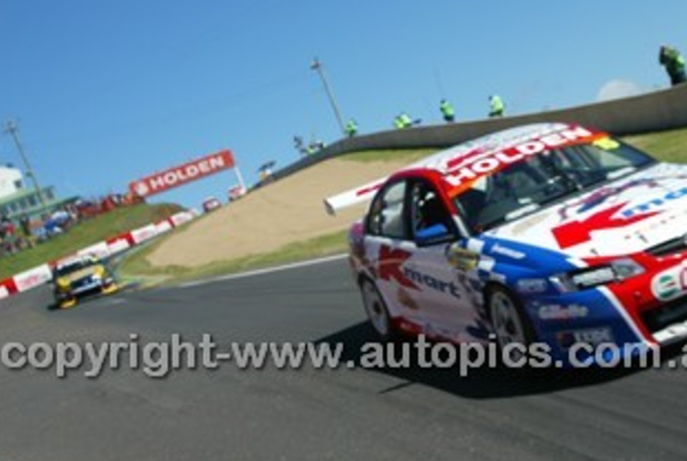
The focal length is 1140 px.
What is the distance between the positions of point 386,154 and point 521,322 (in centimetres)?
4060

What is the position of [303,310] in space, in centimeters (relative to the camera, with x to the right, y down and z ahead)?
(-45, 91, 1295)

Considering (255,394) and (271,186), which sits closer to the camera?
(255,394)

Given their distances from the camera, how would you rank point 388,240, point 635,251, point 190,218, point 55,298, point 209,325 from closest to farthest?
point 635,251 → point 388,240 → point 209,325 → point 55,298 → point 190,218

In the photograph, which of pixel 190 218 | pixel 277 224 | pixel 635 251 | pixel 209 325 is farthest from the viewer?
pixel 190 218

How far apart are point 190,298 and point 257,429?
11.8 metres

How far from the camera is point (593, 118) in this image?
2778cm

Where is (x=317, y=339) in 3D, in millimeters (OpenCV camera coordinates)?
(-245, 1026, 10752)

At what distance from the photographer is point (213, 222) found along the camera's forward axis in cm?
4327

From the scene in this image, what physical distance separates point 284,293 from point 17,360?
4.12 meters

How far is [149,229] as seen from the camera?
58.0m

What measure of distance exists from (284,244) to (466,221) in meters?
21.8

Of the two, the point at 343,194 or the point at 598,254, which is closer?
the point at 598,254

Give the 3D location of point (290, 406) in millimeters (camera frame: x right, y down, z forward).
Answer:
(-386, 1283, 8304)

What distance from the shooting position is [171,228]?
60164 mm

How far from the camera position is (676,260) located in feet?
20.4

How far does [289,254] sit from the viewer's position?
23.8m

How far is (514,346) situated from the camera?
698 centimetres

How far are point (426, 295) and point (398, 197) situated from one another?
83 cm

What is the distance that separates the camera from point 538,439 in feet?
19.6

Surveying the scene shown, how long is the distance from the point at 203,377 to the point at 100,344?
5801mm

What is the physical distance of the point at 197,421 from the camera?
8669 mm

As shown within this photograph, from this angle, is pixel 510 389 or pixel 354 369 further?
pixel 354 369
